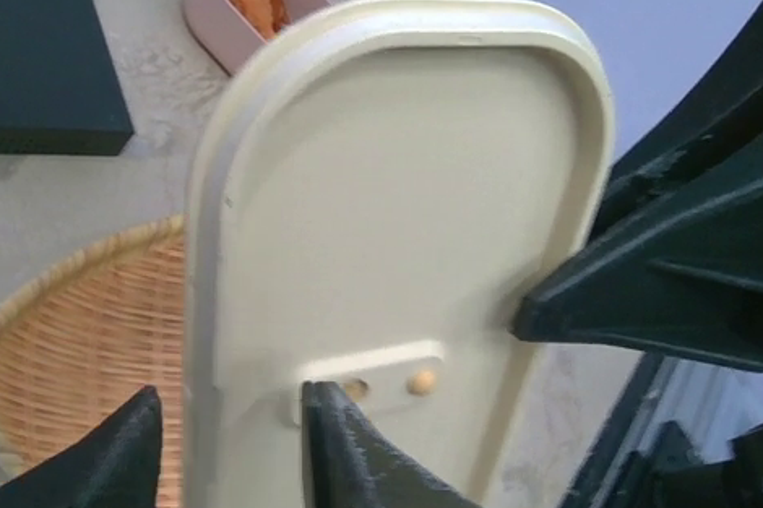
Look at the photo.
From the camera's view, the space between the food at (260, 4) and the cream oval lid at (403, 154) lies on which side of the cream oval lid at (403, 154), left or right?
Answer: Left
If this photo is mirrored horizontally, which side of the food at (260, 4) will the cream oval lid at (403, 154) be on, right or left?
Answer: Left
